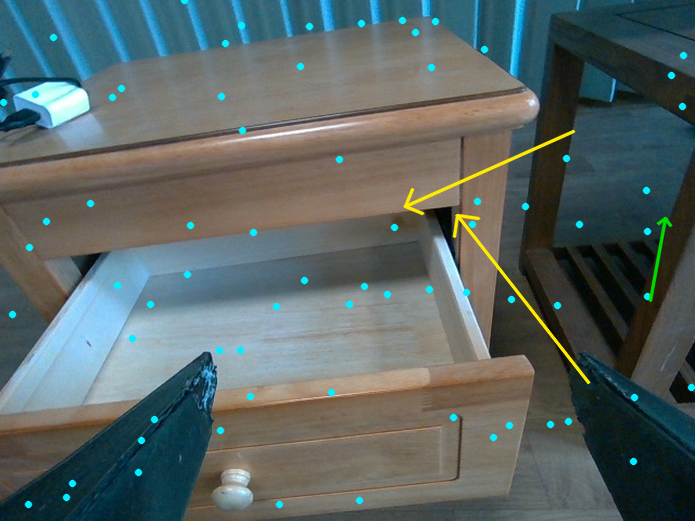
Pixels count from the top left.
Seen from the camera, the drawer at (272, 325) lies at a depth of 0.43 metres.
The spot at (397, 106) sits 0.31 metres from the camera.
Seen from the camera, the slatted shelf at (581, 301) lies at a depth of 0.73 metres.
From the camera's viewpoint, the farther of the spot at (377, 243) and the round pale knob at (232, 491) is the spot at (377, 243).
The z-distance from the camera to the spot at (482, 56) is 0.38 metres.
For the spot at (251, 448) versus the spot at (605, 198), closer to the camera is the spot at (251, 448).
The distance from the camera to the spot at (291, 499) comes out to 0.30 metres.
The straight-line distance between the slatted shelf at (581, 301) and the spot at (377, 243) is 0.44 metres.
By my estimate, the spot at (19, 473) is 0.27 metres from the camera.
